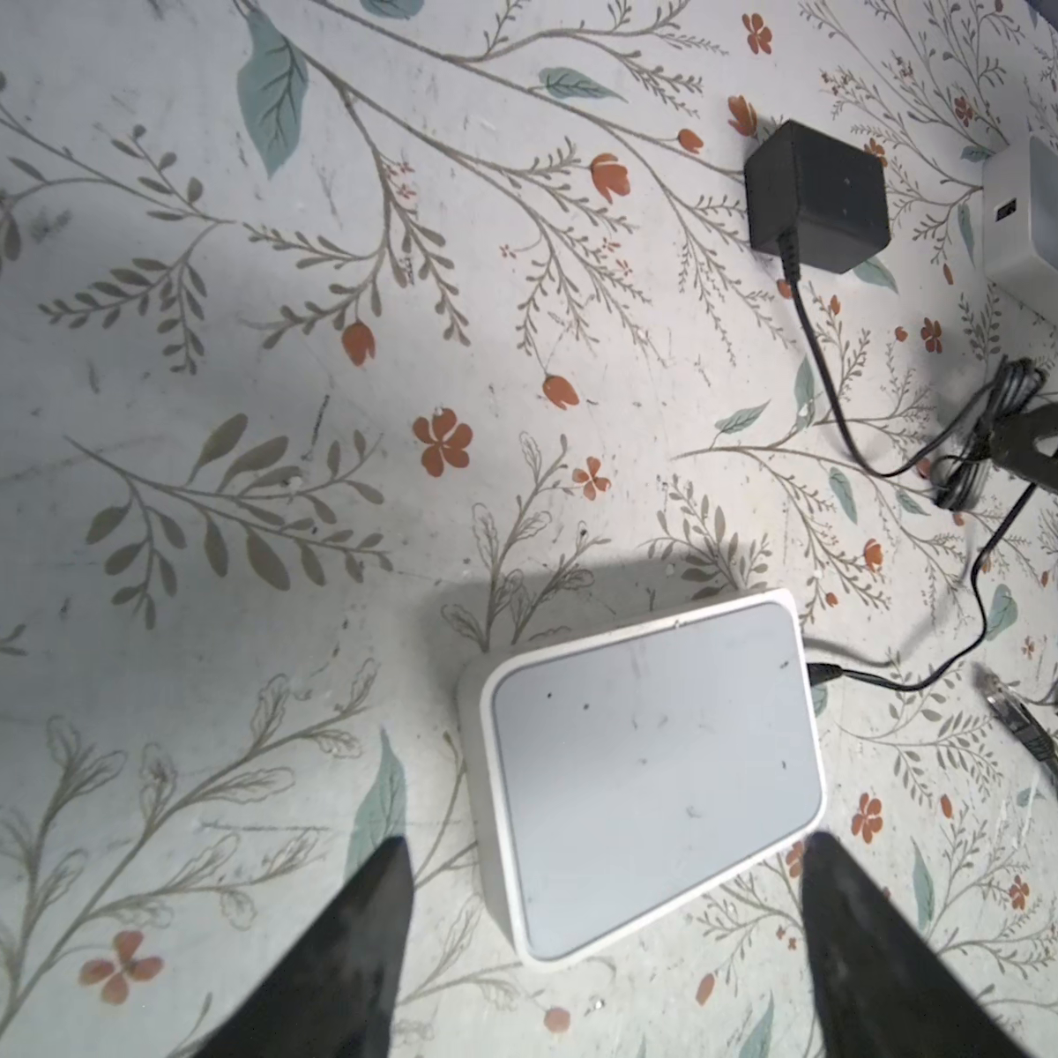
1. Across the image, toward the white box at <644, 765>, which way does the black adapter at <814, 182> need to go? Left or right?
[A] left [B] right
[A]
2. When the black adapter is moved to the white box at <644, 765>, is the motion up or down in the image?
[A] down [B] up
[A]
